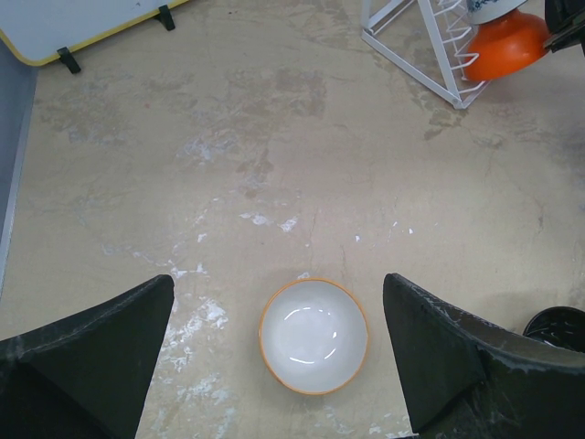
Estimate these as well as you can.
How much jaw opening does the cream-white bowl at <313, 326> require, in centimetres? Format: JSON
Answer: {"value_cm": 11.1}
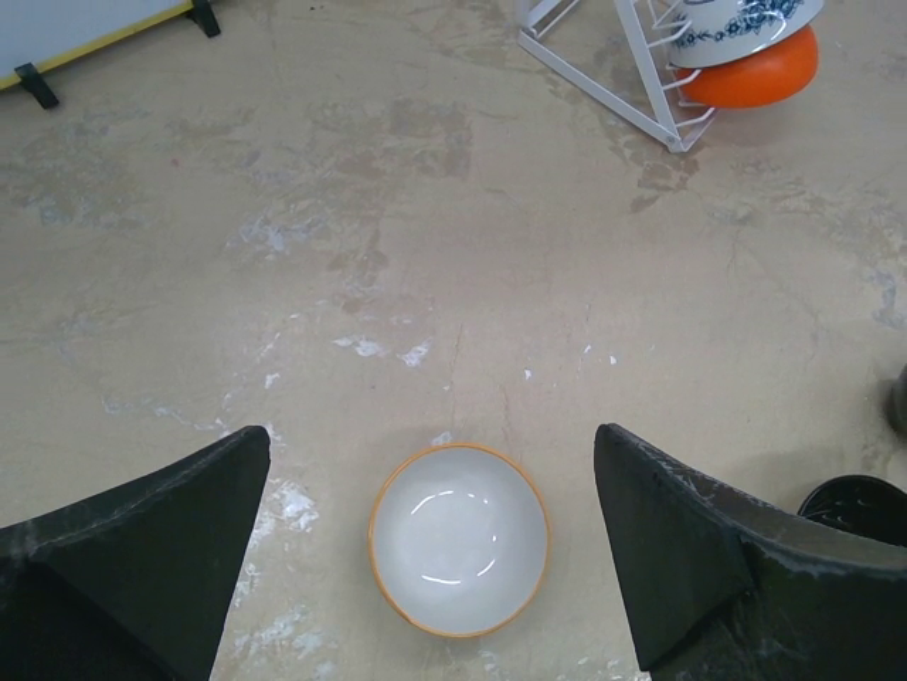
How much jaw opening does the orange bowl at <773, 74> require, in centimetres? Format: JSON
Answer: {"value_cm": 4.2}
